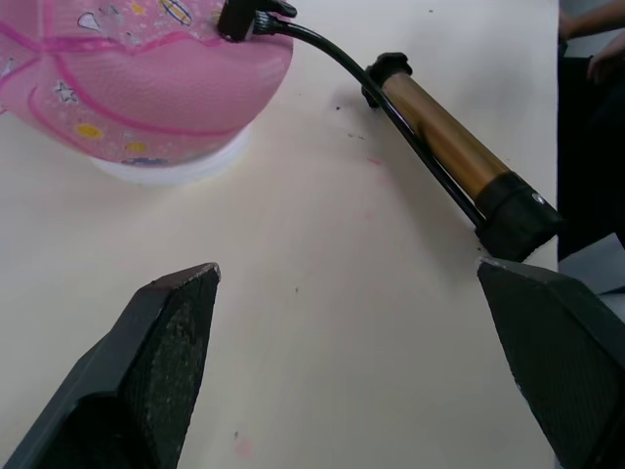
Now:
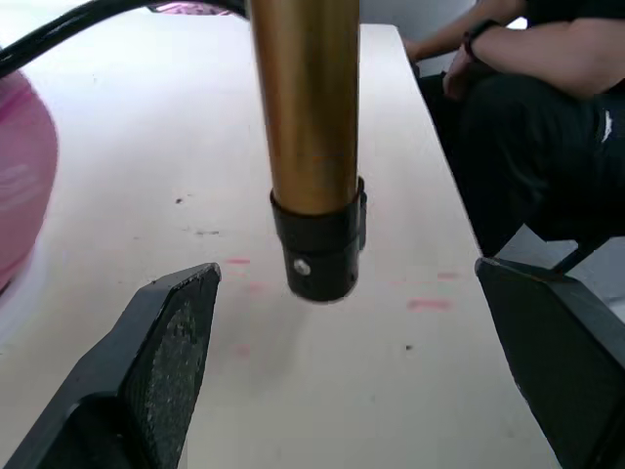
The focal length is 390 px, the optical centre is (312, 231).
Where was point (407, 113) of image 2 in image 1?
[538, 88]
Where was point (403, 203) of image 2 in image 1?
[508, 158]
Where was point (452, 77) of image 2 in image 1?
[598, 61]
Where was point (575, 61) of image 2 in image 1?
out of view
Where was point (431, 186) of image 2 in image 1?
[536, 152]
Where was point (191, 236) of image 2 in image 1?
[345, 135]
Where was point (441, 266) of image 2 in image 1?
hidden
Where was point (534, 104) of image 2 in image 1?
out of view
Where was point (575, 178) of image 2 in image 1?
out of view
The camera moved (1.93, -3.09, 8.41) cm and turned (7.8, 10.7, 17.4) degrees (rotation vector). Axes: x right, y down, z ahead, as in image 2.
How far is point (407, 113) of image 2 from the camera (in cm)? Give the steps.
Match in image 1: (538, 88)
Lens distortion: small
With the camera's turn undone = (538, 88) rotated by (-7.8, -10.7, -17.4) degrees = (405, 110)
Parallax in y = 110 - 113 = -3 px, too small to triangulate
Depth: about 34.6 cm
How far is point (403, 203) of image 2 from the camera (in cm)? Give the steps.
Match in image 1: (508, 158)
Lens distortion: small
With the camera's turn undone = (508, 158) rotated by (-7.8, -10.7, -17.4) degrees = (402, 174)
Parallax in y = 174 - 203 = -29 px
Pixels from centre = 174 - 231 = -57 px
Depth = (focal length * move down - pixels from centre * move ahead) / parallax = (390 * (-3.09) - (-57) * 8.41) / (-29) = (-1205.1 - (-479.37)) / (-29) = -725.73 / (-29) = 25.0 cm
